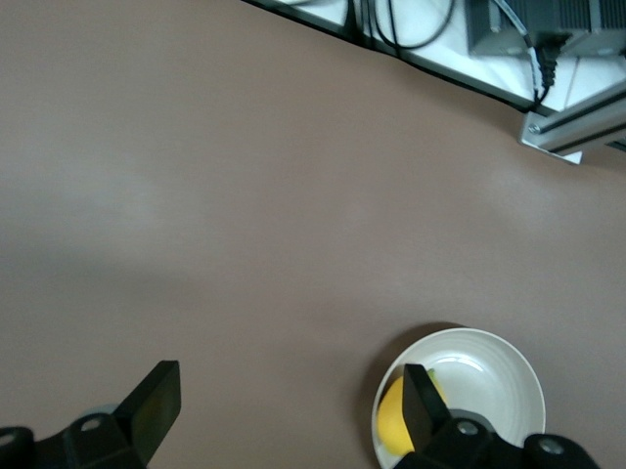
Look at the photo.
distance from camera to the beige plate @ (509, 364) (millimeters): 421
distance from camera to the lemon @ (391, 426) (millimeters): 374
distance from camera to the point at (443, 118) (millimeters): 448
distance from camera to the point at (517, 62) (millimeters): 463
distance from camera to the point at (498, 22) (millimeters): 411
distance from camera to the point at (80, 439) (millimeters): 97
